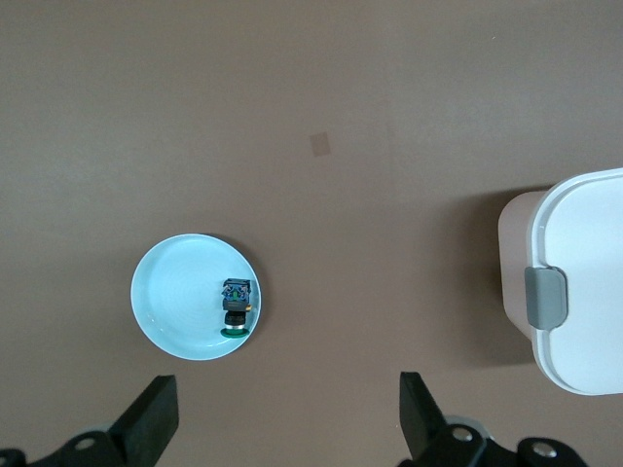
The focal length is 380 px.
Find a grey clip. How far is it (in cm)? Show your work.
Location: (546, 297)
Edges: (545, 268), (548, 331)
Span in pixels = sqrt((548 - 545)^2 + (331 - 268)^2) = 63 px
True span: about 6.6 cm
Depth = focal length * true span / span in pixels = 380 * 6.6 / 63 = 39.8 cm
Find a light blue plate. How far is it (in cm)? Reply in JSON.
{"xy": [180, 292], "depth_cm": 54.8}
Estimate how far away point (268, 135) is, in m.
0.515
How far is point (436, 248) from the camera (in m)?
0.532
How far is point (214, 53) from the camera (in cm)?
50.1
